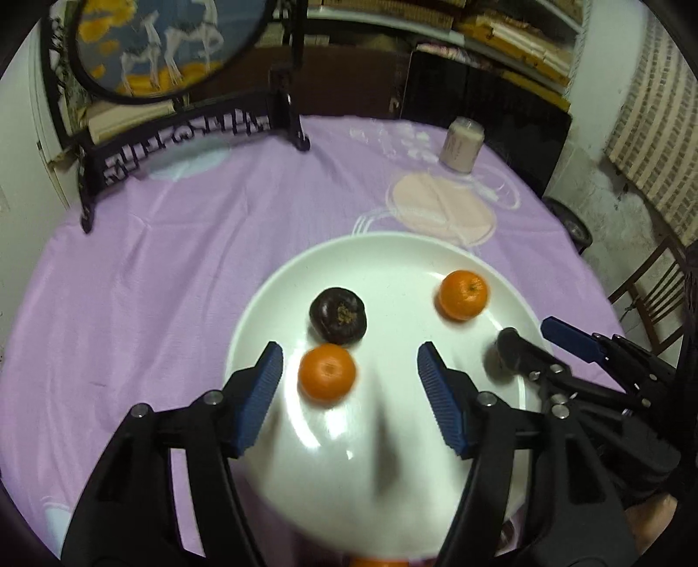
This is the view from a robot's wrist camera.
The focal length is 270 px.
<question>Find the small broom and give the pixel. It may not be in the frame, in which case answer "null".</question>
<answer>null</answer>
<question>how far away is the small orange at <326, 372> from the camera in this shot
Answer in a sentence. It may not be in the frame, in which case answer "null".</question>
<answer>I'd say 0.156 metres.</answer>
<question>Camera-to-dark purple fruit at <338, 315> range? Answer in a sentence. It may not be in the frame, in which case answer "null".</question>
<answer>It's 0.182 metres away.</answer>
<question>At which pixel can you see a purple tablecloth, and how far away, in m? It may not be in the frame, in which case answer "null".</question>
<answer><153, 271>, 0.219 metres</answer>
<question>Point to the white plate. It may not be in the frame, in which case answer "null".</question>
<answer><393, 471></answer>
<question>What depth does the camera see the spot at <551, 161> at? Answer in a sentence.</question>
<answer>It's about 1.079 metres away.</answer>
